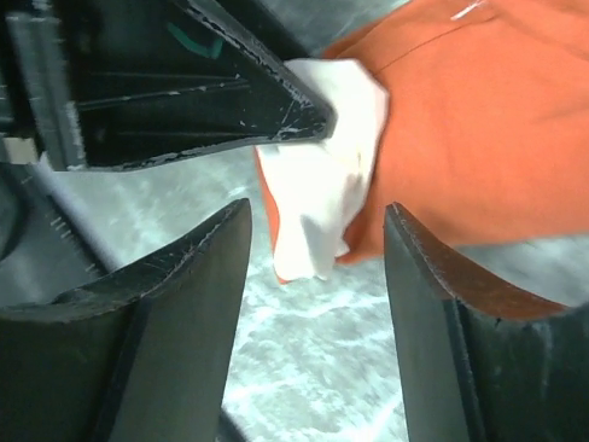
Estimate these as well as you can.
The separation between the fingertips and the orange fabric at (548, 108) measures 0.080 meters.
